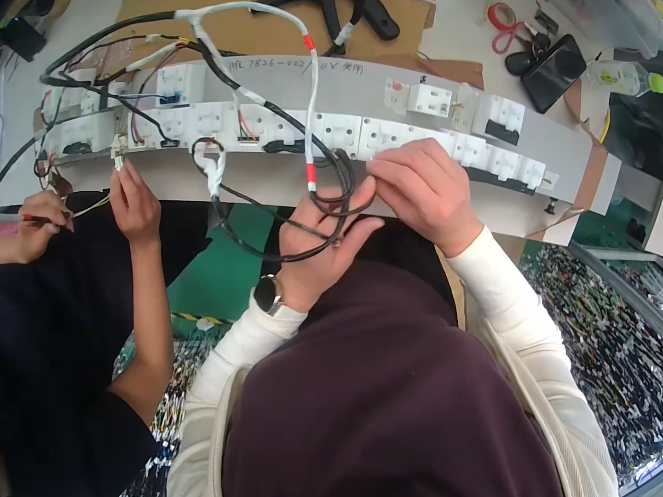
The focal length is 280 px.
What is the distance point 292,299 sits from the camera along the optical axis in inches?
11.79

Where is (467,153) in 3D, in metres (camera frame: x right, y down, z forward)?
(0.140, -0.103, 0.261)

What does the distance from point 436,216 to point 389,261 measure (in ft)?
0.823

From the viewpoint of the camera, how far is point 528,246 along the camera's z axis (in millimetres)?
1421

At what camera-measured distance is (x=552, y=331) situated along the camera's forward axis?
28.0 cm

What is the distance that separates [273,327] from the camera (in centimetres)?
29.1

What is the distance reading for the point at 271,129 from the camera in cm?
25.9

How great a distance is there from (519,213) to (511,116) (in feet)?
0.781

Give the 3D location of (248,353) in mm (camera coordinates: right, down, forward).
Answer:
(-97, 118, 298)

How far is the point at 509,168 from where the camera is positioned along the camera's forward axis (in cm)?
25.7

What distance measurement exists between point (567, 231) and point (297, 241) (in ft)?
1.788

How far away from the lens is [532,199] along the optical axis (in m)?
0.388

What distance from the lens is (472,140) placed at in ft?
0.843

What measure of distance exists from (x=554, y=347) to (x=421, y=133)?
1.003 feet

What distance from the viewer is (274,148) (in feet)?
0.894

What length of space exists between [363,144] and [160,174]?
1.227 feet

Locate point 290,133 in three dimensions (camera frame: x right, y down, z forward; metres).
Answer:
(-0.042, -0.112, 0.258)
